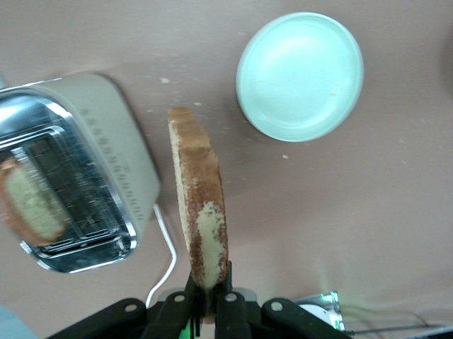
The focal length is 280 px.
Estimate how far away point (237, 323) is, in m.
0.093
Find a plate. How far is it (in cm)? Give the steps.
Location: (299, 79)
Edge pixels: (236, 77), (362, 77)
Apparent span = 362 - 236 = 126 px
Real span ≈ 20.4 cm
Distance = focal length × real span / apparent span = 280 × 20.4 / 126 = 45.3 cm
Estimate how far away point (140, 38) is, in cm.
42.3
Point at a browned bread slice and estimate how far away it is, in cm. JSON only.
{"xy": [199, 181], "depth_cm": 10.0}
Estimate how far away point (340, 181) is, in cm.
54.1
